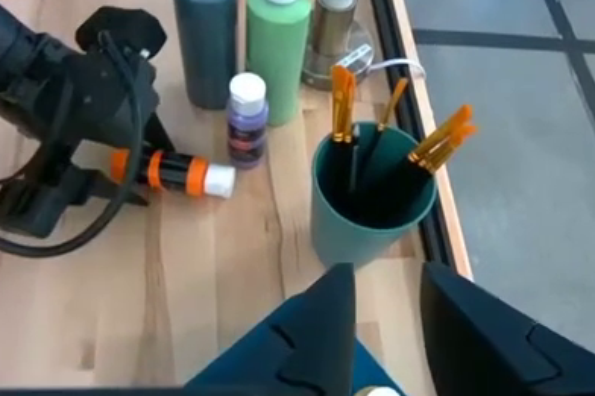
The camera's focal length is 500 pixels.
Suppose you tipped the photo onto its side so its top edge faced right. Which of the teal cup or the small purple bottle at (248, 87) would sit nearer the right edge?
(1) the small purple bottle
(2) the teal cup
(1) the small purple bottle
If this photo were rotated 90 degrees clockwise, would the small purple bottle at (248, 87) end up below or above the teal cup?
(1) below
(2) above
(2) above
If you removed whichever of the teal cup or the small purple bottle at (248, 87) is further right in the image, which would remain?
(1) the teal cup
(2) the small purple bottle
(2) the small purple bottle
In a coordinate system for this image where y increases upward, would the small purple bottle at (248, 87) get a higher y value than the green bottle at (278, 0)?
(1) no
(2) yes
(1) no
